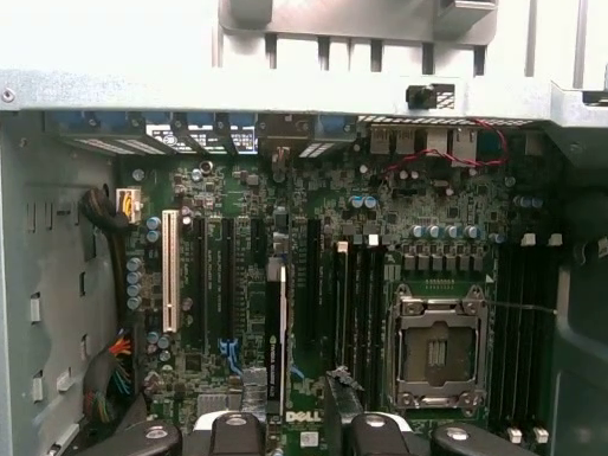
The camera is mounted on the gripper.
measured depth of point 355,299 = 34.4 centimeters
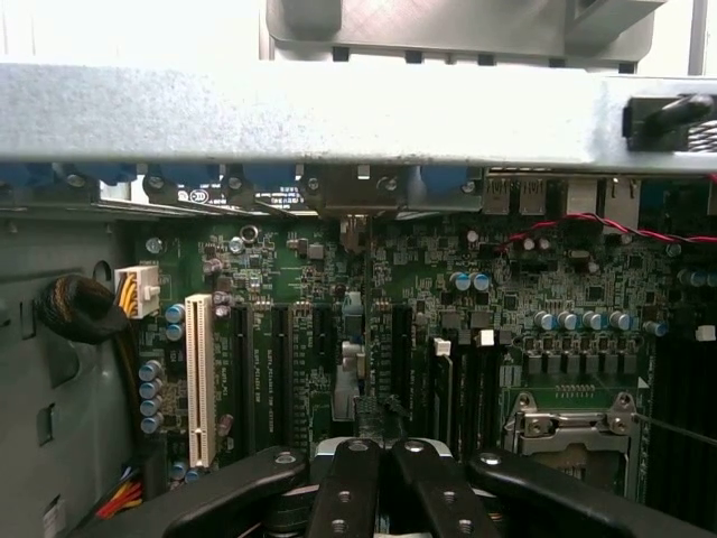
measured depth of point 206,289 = 22.5 centimeters
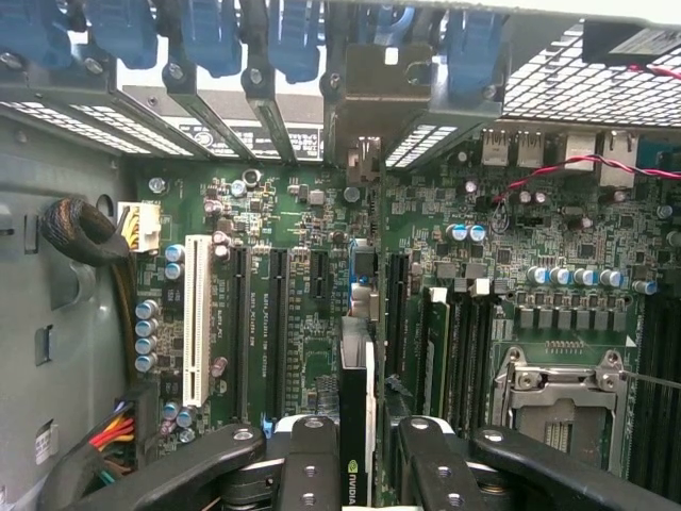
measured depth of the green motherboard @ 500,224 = 22.2 centimeters
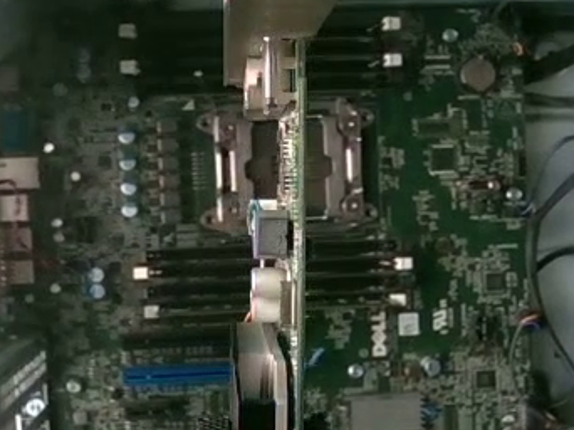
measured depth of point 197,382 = 38.0 centimeters
